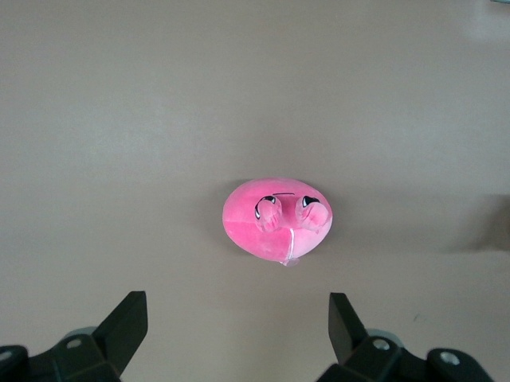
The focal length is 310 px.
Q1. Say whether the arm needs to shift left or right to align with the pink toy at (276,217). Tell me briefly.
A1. Compared with the jaws, the pink toy at (276,217) is off to the right.

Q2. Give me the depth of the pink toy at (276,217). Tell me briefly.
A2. Along the camera's viewing axis, the pink toy at (276,217) is 437 mm out.

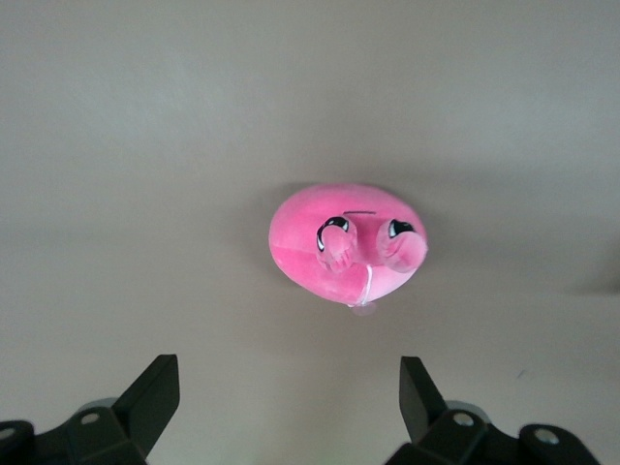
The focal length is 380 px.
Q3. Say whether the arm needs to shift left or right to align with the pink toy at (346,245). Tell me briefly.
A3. Compared with the jaws, the pink toy at (346,245) is off to the right.

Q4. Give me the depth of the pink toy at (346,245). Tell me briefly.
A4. Along the camera's viewing axis, the pink toy at (346,245) is 348 mm out.

